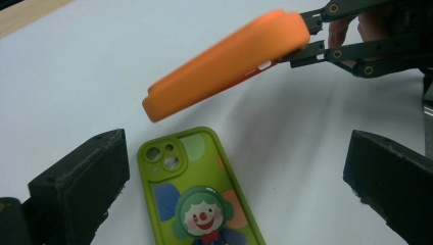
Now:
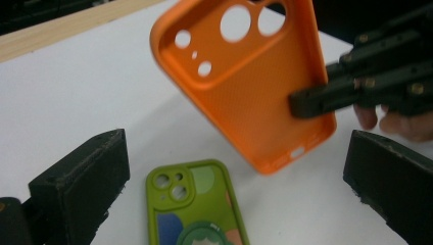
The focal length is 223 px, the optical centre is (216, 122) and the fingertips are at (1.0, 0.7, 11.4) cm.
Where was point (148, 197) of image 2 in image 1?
[141, 171]
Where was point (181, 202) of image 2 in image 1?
[175, 171]
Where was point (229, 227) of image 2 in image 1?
[224, 188]
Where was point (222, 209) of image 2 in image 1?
[215, 173]
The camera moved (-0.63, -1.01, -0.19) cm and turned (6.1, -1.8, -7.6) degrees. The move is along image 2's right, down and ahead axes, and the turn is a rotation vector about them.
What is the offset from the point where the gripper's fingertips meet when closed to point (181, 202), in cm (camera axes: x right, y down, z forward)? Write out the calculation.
In image 1: (175, 171)
Lens distortion: small
With the camera's turn undone = (175, 171) rotated by (-6.1, 1.8, 7.6) degrees = (173, 191)
Parallax in y = 191 - 202 = -11 px
Pixels from centre = 191 - 122 = 69 px
Depth = (focal length * move down - pixels from centre * move ahead) / parallax = (223 * (-1.01) - 69 * (-0.19)) / (-11) = (-225.23 - (-13.11)) / (-11) = -212.12 / (-11) = 19.3 cm
Right of the camera = (x - centre x) * depth / focal length = (181 - 216) * 19.3 / 223 = -3.0 cm
Down from the camera = (y - centre y) * depth / focal length = (202 - 122) * 19.3 / 223 = 6.9 cm
Offset = (right, down, depth) - fingertips = (-3.0, 6.9, 19.3) - (1.0, 0.7, 11.4) = (-4.0, 6.2, 7.9) cm
Between the fingers? no
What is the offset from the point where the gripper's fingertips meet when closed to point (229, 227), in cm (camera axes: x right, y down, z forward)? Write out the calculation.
In image 1: (224, 188)
Lens distortion: small
With the camera's turn undone = (224, 188) rotated by (-6.1, 1.8, 7.6) degrees = (221, 216)
Parallax in y = 216 - 227 = -11 px
Pixels from centre = 216 - 122 = 94 px
Depth = (focal length * move down - pixels from centre * move ahead) / parallax = (223 * (-1.01) - 94 * (-0.19)) / (-11) = (-225.23 - (-17.86)) / (-11) = -207.37 / (-11) = 18.9 cm
Right of the camera = (x - centre x) * depth / focal length = (229 - 216) * 18.9 / 223 = 1.1 cm
Down from the camera = (y - centre y) * depth / focal length = (227 - 122) * 18.9 / 223 = 8.9 cm
Offset = (right, down, depth) - fingertips = (1.1, 8.9, 18.9) - (1.0, 0.7, 11.4) = (0.1, 8.2, 7.5) cm
Between the fingers? no
